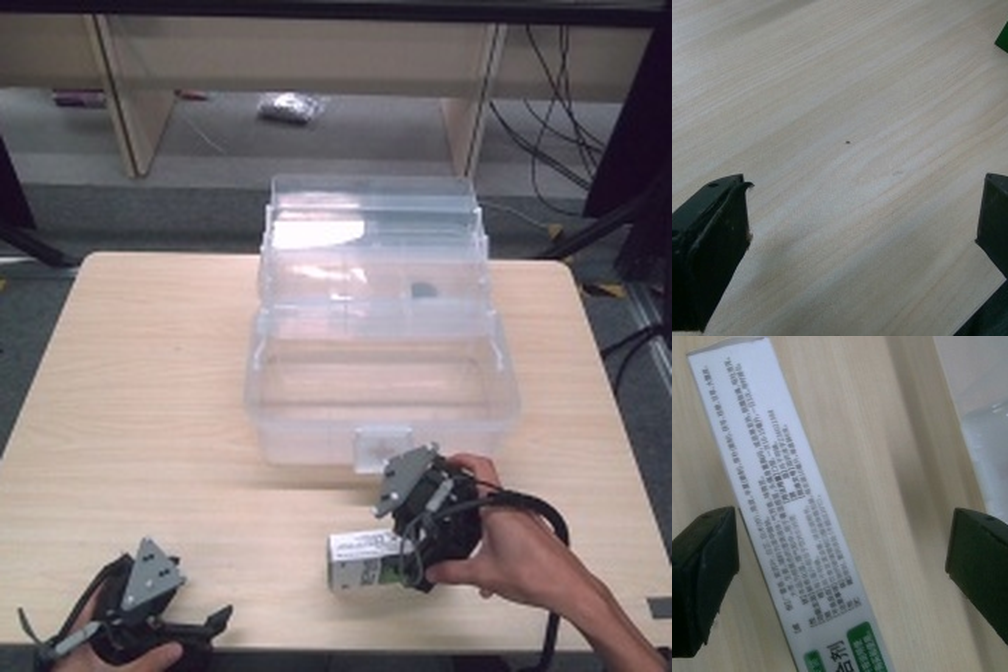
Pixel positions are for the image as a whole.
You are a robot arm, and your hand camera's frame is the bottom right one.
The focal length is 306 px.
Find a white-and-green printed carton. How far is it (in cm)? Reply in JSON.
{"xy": [788, 500], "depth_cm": 9.3}
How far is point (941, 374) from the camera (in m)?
0.21
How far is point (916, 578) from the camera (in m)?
0.19
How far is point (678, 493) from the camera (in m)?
0.18
